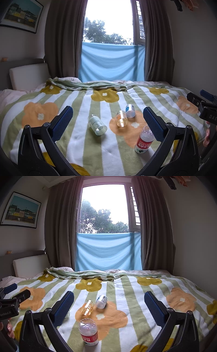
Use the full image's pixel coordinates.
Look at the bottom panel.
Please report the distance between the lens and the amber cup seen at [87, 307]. Looks like 0.387 m.
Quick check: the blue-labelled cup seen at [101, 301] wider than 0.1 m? No
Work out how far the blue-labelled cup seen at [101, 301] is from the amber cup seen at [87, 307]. Looks like 0.091 m.
